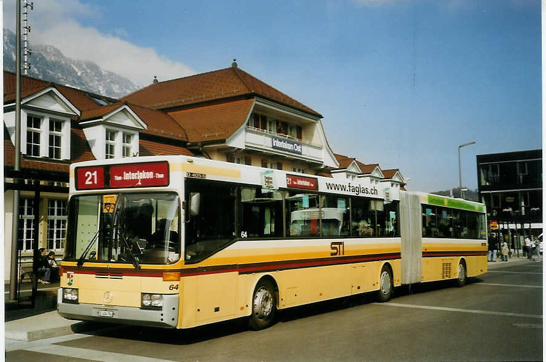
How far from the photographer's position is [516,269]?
26703 mm

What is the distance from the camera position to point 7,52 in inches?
499

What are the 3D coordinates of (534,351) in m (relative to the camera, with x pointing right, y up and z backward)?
(3.60, -2.34, -7.87)

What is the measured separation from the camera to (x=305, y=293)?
1116 cm

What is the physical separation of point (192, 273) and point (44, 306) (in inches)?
210

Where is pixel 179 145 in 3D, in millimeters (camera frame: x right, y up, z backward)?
(-3945, 1497, -24234)

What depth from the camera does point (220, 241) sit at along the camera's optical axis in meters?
9.04

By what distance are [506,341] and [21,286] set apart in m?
13.1

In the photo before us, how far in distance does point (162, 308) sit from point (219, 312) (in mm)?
1157

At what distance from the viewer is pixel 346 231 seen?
41.7ft

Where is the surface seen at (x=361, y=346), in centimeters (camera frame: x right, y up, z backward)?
(126, -234, -812)

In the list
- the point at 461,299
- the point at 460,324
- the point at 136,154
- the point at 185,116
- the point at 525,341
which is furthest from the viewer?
the point at 185,116

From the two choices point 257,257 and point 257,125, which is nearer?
point 257,257

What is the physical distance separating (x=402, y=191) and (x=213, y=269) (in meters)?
7.89

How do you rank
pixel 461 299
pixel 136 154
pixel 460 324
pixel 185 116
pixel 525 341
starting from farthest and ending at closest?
1. pixel 185 116
2. pixel 136 154
3. pixel 461 299
4. pixel 460 324
5. pixel 525 341

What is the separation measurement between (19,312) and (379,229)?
823cm

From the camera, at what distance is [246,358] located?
7.50 m

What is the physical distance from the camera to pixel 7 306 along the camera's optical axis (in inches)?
448

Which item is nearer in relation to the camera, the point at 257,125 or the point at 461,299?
the point at 461,299

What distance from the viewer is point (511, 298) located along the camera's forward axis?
46.3ft

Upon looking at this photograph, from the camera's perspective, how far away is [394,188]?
1482 cm

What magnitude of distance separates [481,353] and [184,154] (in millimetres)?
17547

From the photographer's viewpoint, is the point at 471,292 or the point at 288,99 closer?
the point at 471,292
